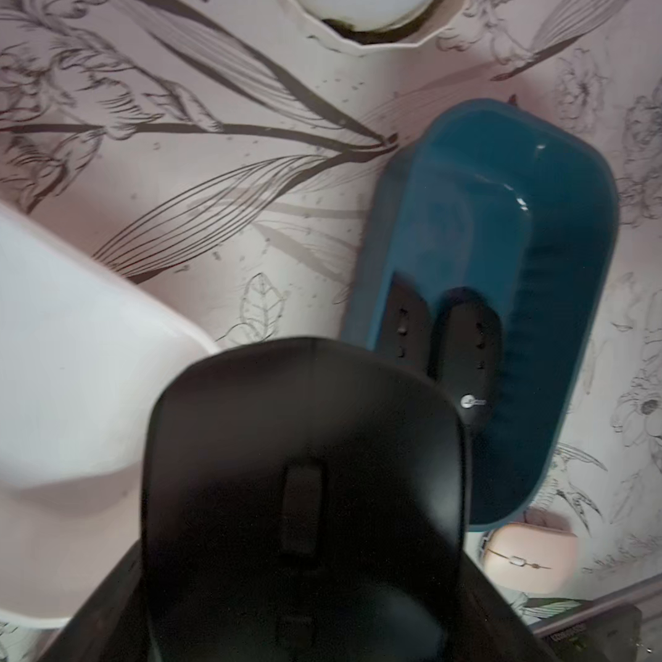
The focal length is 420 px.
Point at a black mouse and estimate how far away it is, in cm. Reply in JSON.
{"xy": [306, 455], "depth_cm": 7.2}
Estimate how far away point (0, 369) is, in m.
0.238
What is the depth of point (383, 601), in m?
0.073
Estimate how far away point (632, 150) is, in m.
0.351
